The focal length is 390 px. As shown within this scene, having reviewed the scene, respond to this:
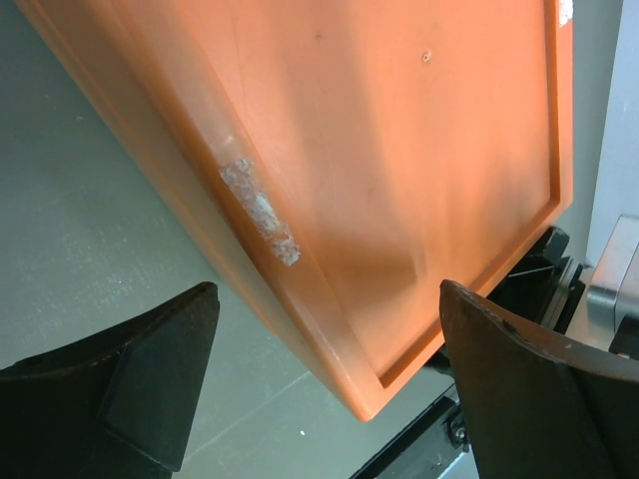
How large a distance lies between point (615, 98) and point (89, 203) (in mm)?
653

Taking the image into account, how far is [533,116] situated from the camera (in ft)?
0.56

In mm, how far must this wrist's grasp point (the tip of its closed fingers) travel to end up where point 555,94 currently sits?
131

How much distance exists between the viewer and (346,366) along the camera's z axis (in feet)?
0.40

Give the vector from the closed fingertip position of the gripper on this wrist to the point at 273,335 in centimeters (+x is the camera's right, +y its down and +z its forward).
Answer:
(-4.2, 5.7, 16.1)

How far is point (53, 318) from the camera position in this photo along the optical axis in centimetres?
21.3

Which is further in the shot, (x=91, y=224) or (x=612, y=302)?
(x=91, y=224)

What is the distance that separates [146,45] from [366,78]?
5.7 cm

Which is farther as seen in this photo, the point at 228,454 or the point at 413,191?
the point at 228,454

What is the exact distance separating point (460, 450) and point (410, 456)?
12.0cm

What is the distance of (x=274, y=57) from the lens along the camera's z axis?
0.09 meters

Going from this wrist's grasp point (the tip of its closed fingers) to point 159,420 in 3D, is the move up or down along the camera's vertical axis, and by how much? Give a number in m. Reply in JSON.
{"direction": "down", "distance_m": 0.027}

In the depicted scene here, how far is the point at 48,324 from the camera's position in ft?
0.70

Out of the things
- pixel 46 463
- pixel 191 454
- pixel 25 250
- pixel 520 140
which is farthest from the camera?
pixel 191 454

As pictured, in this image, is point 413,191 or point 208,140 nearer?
point 208,140

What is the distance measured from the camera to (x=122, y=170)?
0.21m

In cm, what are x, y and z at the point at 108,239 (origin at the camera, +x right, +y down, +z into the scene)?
(-12.1, 0.0, 21.7)

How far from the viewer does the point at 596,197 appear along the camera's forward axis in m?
0.62

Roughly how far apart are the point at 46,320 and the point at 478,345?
22.2 centimetres

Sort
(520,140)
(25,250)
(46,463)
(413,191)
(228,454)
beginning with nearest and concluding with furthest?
(46,463) < (413,191) < (520,140) < (25,250) < (228,454)

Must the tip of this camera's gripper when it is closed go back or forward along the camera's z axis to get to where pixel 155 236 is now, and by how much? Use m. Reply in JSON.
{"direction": "forward", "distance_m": 0.082}

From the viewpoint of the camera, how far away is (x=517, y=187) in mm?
178

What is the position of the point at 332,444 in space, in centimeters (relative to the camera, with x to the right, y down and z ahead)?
(0.9, 21.2, 40.3)

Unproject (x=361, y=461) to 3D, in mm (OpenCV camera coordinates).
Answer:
(43, 255, 446)

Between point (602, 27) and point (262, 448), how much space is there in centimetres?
60.3

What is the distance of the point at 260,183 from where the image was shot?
0.09 metres

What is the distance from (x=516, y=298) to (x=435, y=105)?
0.422ft
